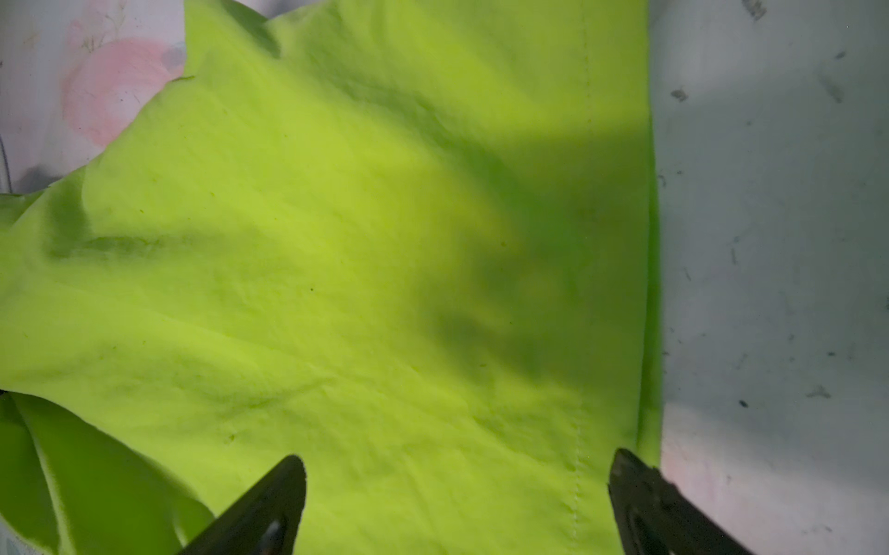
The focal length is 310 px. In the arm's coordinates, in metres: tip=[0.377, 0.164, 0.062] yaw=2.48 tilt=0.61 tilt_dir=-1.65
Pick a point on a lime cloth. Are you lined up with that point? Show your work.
Lime cloth: at (344, 268)
Where the gripper would land if lowered vertically: (480, 419)
Error right in the image ≈ -0.060 m
Error up in the image ≈ 0.060 m
Image right, in the arm's axes = (cos(yaw), sin(yaw)) = (cos(2.48), sin(2.48)) = (-0.789, 0.614)
Image up, in the arm's axes = (-sin(yaw), cos(yaw)) = (-0.614, -0.789)
Move = error right × image right + error up × image up = -0.060 × (-0.789, 0.614) + 0.060 × (-0.614, -0.789) = (0.011, -0.084) m
Goal = tip + move = (0.377, 0.164) + (0.011, -0.084) = (0.388, 0.080) m
Distance to move = √(0.011² + (-0.084)²) = 0.085 m
Lined up (within 0.02 m)? 0.085 ≥ 0.02, so no
